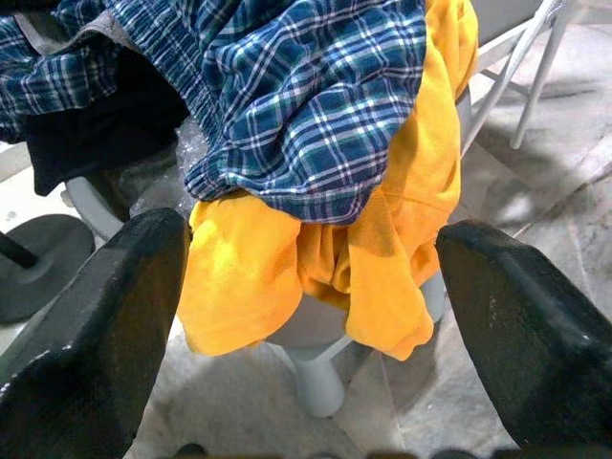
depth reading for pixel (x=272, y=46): 167 millimetres.
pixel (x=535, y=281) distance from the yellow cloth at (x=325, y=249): 157 millimetres.
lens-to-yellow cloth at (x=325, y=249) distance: 222 millimetres.
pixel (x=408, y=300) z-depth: 222 millimetres.
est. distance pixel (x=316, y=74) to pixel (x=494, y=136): 1055 millimetres.
